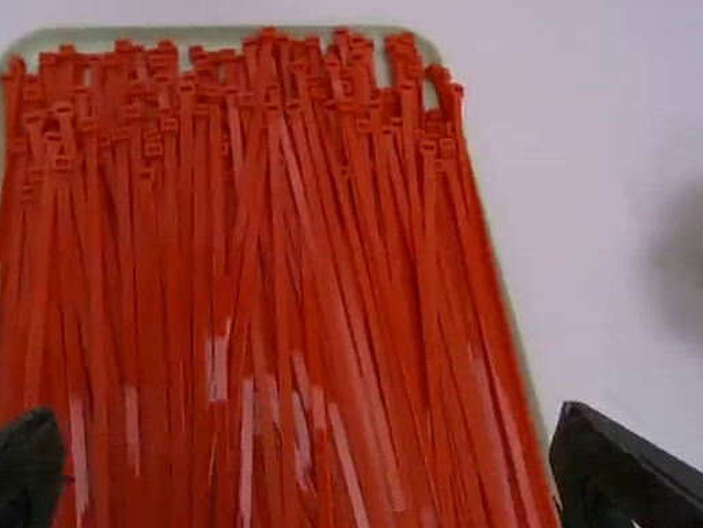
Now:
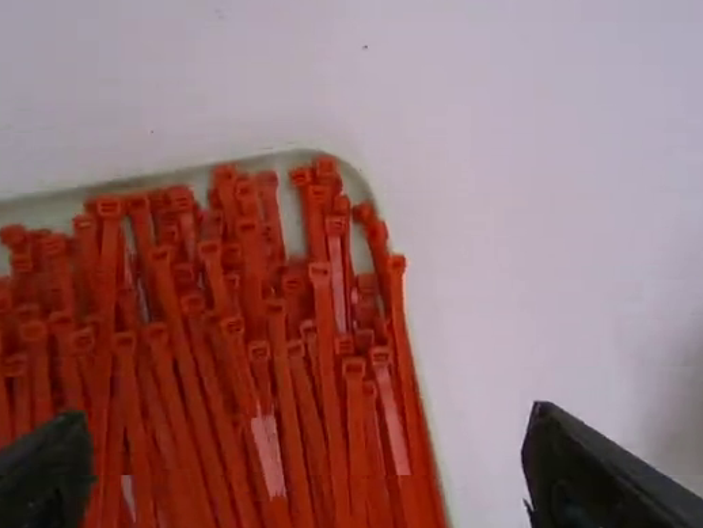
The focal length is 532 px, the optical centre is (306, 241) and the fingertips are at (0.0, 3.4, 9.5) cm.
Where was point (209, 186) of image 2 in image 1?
[330, 37]
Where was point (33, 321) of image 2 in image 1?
[215, 85]
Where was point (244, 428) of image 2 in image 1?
[350, 174]
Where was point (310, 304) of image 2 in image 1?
[397, 111]
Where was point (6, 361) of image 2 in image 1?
[196, 105]
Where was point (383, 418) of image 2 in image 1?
[448, 183]
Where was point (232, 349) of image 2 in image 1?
[344, 123]
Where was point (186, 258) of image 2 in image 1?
[314, 74]
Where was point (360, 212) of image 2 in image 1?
[429, 70]
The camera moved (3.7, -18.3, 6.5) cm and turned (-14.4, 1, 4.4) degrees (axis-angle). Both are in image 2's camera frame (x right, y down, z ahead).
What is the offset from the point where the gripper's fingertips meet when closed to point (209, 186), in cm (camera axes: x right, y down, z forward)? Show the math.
Same point in image 1: (330, 37)
Lens distortion: small
With the camera's turn undone = (330, 37) rotated by (14.4, -1, -4.4) degrees = (300, -138)
Shift in y = -138 − 186 = -324 px
Pixels from centre = -138 − 241 = -379 px
Depth = (focal length × move down − pixels from centre × move ahead) ÷ shift = (532 × (-18.3) − (-379) × 6.5) ÷ (-324) = (-9735.6 − (-2463.5)) ÷ (-324) = -7272.1 ÷ (-324) = 22.4 cm
Right of the camera = (x − centre x) × depth ÷ focal length = (209 − 306) × 22.4 ÷ 532 = -4.1 cm
Down from the camera = (y − centre y) × depth ÷ focal length = (186 − 241) × 22.4 ÷ 532 = -2.3 cm
From the fingertips = (right, down, depth) − fingertips = (-4.1, -2.3, 22.4) − (0.0, 3.4, 9.5) = (-4.1, -5.7, 12.9) cm
Is that point where the fingertips would close? no
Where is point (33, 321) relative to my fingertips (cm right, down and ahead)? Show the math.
Same point in image 1: (215, 85)
Lens distortion: small
With the camera's turn undone = (215, 85) rotated by (14.4, -1, -4.4) degrees = (176, -67)
Shift in y = -67 − 321 = -388 px
Pixels from centre = -67 − 241 = -308 px
Depth = (focal length × move down − pixels from centre × move ahead) ÷ shift = (532 × (-18.3) − (-308) × 6.5) ÷ (-388) = (-9735.6 − (-2002)) ÷ (-388) = -7733.6 ÷ (-388) = 19.9 cm
Right of the camera = (x − centre x) × depth ÷ focal length = (33 − 306) × 19.9 ÷ 532 = -10.2 cm
Down from the camera = (y − centre y) × depth ÷ focal length = (321 − 241) × 19.9 ÷ 532 = 3.0 cm
From the fingertips = (right, down, depth) − fingertips = (-10.2, 3.0, 19.9) − (0.0, 3.4, 9.5) = (-10.2, -0.4, 10.4) cm
Is that point where the fingertips would close? no
